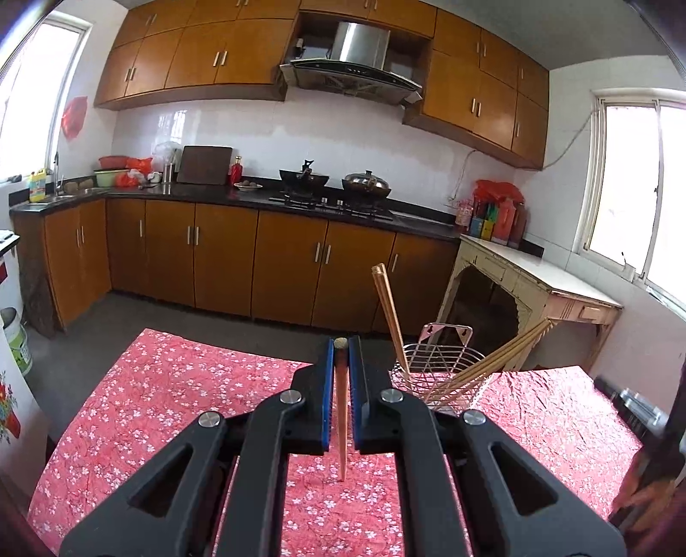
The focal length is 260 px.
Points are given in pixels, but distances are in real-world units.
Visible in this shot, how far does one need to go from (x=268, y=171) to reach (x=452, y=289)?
57.67 inches

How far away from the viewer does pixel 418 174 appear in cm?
183.1

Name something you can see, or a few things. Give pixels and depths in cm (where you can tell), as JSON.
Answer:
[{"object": "wire utensil basket", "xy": [437, 369]}, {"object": "single wooden chopstick", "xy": [341, 411]}, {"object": "red floral tablecloth", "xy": [172, 399], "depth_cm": 30.1}]

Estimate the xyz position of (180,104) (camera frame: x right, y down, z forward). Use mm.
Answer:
(-1275, -1371, 1447)

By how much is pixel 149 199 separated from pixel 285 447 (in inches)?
65.54

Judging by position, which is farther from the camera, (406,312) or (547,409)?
(406,312)

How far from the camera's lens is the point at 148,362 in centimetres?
34.1

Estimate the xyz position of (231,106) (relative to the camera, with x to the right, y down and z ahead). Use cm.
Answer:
(-81.9, -127.2, 152.1)

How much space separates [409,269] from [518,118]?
4.704 ft

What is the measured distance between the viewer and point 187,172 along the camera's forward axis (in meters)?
1.59

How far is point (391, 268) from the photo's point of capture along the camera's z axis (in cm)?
148.9

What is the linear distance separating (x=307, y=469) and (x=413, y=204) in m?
1.92

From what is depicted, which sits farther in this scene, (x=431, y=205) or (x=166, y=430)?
(x=431, y=205)

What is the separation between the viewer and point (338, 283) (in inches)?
59.08

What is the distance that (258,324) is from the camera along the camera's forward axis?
158.0 cm

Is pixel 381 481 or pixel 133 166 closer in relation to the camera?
pixel 381 481

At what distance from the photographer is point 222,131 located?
5.204 feet

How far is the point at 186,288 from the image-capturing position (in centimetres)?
143.6
